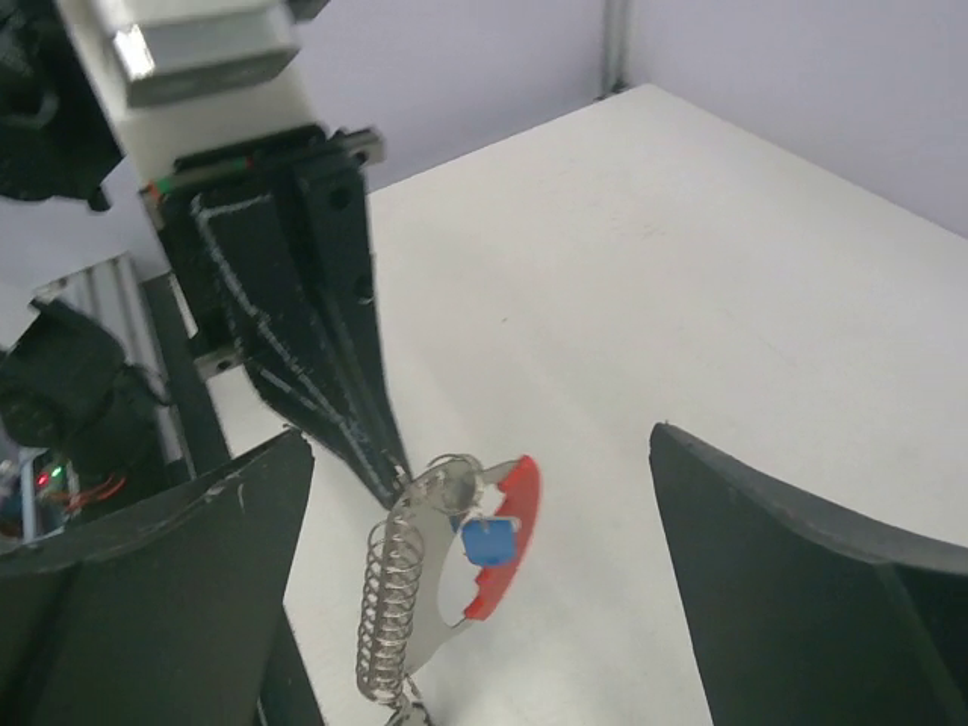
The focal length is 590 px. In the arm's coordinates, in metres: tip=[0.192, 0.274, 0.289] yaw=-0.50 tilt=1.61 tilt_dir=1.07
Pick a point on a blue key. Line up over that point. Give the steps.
Blue key: pixel (489, 537)
Spot straight below the gripper: (532, 704)
Offset right in the image: about -0.009 m
Offset up in the image: about 0.026 m
Image right, in the arm's axes = (cos(yaw), sin(yaw)) = (cos(-0.50), sin(-0.50)) = (0.878, -0.479)
Image up, in the arm's axes = (-sin(yaw), cos(yaw)) = (0.479, 0.878)
Move = offset right * image right + offset up * image up = -0.009 * (0.878, -0.479) + 0.026 * (0.479, 0.878) = (0.005, 0.027) m
New position = tip + move = (0.192, 0.274) + (0.005, 0.027) = (0.197, 0.301) m
Distance to move = sqrt(0.005^2 + 0.027^2) = 0.027 m
Already lined up (within 0.02 m)? 0.027 >= 0.02, so no
